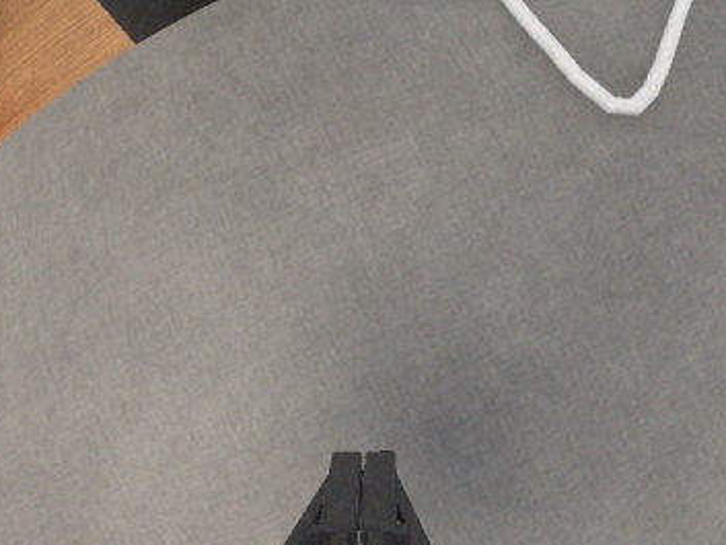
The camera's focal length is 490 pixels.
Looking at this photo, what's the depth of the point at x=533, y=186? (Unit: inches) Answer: 6.0 inches
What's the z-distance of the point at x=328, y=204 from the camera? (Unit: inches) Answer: 6.1 inches
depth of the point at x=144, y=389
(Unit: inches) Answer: 6.0 inches
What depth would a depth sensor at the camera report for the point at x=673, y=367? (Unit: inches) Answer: 5.4 inches
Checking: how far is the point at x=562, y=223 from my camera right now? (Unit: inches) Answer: 5.8 inches
